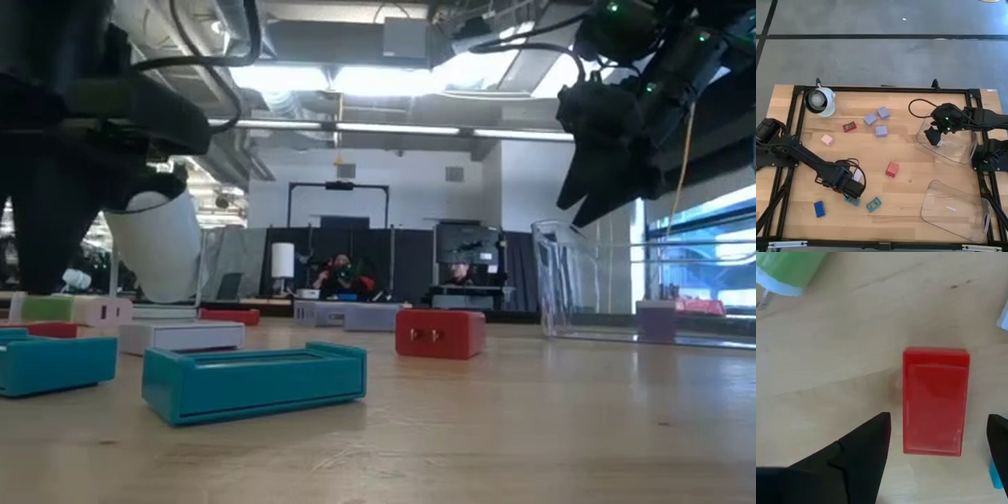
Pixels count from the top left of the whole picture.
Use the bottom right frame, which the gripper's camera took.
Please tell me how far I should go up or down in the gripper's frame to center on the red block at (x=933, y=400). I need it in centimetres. up: 0.9 centimetres
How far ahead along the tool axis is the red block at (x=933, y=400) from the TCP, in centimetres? 0.7 centimetres
